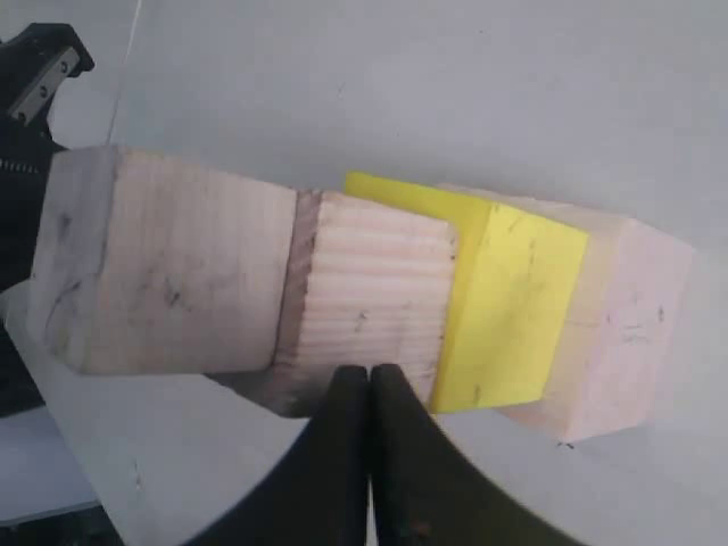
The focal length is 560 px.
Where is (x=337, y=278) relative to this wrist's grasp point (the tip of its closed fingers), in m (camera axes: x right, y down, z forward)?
(-0.007, -0.028, 0.003)

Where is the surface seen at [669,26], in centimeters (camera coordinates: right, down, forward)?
(14.0, -10.2, 25.9)

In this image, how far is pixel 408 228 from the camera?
135mm

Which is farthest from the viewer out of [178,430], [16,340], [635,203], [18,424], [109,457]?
[18,424]

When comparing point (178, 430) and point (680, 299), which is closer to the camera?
point (680, 299)

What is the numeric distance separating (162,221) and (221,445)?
1.346ft

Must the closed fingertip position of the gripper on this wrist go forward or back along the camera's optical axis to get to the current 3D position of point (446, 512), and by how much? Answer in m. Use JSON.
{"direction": "back", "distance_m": 0.053}

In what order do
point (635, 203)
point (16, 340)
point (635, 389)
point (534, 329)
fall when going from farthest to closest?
point (16, 340), point (635, 203), point (635, 389), point (534, 329)

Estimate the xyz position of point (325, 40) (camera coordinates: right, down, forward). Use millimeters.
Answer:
(-28, -164, 441)

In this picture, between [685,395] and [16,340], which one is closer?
[685,395]

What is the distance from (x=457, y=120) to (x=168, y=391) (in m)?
0.38

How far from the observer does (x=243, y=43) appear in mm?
530

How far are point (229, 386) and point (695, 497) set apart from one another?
0.20 metres

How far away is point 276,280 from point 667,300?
0.17m

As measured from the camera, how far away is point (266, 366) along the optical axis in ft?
0.41

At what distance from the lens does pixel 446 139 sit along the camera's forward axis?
0.34 metres

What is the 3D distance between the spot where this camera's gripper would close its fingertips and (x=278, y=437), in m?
0.32

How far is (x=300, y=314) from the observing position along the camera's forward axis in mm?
119

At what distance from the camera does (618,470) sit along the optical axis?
248 millimetres

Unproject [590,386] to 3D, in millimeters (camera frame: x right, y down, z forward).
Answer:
(78, 46, 191)

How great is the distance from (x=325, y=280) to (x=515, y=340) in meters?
0.08

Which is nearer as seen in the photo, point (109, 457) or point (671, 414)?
point (671, 414)

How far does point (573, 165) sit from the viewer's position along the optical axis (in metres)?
0.28

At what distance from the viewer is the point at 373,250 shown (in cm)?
12.9

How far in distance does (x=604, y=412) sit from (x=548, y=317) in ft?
0.17

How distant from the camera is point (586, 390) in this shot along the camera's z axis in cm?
19.0

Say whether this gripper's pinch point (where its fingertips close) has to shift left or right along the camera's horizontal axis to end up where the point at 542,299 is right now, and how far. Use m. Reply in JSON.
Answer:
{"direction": "right", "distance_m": 0.055}
